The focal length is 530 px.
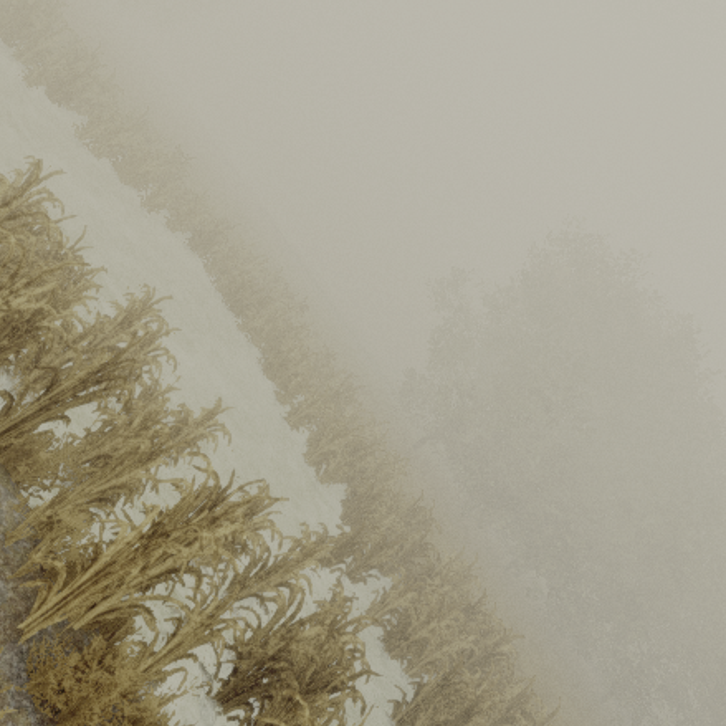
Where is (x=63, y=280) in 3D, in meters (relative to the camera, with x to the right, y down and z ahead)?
(-3.99, -1.12, 6.81)

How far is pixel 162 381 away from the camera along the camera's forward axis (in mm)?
11397

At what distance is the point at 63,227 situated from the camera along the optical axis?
11.7 metres

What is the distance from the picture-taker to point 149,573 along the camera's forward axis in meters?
4.90

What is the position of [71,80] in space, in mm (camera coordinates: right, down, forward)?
(-8689, -8455, 14685)

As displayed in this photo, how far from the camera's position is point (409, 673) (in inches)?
462

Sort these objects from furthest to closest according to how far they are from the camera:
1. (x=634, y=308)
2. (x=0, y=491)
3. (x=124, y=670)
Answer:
(x=634, y=308)
(x=0, y=491)
(x=124, y=670)

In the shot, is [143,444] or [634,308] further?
[634,308]

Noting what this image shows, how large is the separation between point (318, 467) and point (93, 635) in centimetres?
981

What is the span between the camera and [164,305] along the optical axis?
47.3 ft

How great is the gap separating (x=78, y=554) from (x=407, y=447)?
95.1 feet

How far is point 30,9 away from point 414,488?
22440 mm

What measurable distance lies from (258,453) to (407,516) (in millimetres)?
5254

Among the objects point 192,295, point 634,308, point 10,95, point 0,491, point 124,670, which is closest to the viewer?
point 124,670

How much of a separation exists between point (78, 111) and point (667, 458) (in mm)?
33876

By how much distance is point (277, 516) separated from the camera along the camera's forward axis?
1212cm

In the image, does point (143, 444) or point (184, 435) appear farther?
point (184, 435)

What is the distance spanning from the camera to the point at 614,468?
3499 centimetres

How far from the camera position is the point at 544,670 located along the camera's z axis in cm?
2414

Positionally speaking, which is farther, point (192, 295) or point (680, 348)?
point (680, 348)
